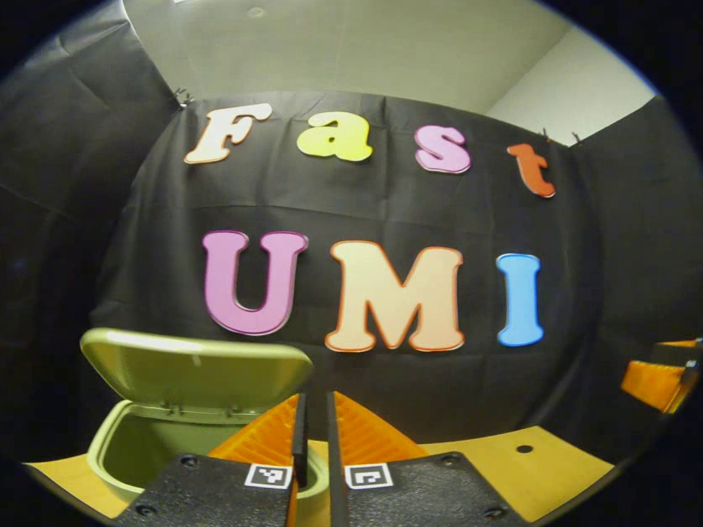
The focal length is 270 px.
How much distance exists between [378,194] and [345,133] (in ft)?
0.93

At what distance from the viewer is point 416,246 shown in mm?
691

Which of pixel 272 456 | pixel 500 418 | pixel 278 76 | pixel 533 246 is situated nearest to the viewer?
pixel 272 456

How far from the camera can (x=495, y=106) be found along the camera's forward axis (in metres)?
1.75

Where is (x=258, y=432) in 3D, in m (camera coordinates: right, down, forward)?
(-0.038, 0.084, 0.089)

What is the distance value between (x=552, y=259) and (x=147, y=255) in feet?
4.13

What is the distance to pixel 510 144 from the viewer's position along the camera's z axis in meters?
0.82

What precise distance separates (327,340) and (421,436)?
1.399ft

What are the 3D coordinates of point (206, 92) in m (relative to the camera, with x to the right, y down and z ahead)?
(-1.258, -1.820, 1.711)

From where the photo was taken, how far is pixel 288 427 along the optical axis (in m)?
0.10

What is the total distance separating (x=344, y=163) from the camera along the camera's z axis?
0.75 metres

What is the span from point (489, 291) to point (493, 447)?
20.42 inches

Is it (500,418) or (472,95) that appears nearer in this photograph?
(500,418)

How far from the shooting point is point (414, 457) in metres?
0.07

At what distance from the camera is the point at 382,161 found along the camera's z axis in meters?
0.77

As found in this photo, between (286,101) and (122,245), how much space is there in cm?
82.4

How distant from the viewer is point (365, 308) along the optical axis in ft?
2.12

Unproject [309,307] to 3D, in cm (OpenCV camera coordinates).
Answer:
(-10.2, 12.5, 64.6)

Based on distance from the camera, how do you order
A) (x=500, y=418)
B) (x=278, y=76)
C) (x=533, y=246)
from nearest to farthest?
(x=500, y=418)
(x=533, y=246)
(x=278, y=76)

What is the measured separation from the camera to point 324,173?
2.417 feet

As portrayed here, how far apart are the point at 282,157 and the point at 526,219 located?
2.596 feet

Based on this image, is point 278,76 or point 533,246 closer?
point 533,246
